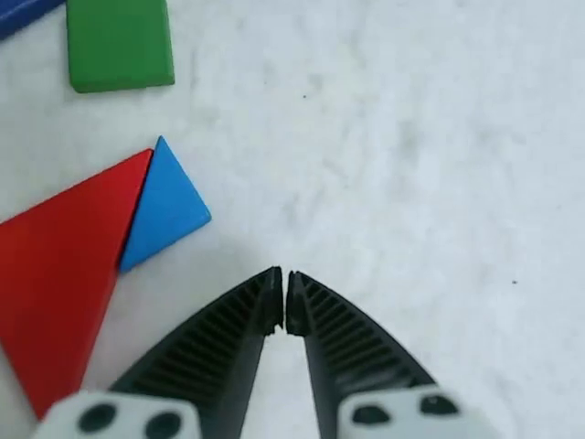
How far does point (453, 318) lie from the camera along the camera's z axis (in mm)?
212

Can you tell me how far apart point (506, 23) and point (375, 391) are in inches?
9.94

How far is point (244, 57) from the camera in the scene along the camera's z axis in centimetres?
22.3

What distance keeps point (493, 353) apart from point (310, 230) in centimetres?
11.2

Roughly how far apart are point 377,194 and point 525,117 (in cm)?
10.3

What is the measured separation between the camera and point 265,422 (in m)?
0.191

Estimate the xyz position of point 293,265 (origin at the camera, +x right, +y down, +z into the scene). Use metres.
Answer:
(-0.004, 0.023, 0.206)

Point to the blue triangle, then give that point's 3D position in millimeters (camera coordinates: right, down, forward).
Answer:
(165, 206), at (-62, -6, 188)

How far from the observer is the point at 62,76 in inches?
8.15

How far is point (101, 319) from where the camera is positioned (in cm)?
18.1

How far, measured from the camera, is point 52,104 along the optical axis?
0.204m

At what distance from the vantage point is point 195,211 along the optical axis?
19.0 cm

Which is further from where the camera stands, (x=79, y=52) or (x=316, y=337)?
(x=79, y=52)

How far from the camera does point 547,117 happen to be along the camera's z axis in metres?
0.243

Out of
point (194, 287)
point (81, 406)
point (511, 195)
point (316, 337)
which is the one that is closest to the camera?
point (81, 406)

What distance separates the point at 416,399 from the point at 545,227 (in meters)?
0.192

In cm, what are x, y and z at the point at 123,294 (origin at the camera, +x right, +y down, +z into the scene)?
(-8.3, 3.4, 19.1)

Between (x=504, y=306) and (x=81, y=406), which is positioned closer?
(x=81, y=406)
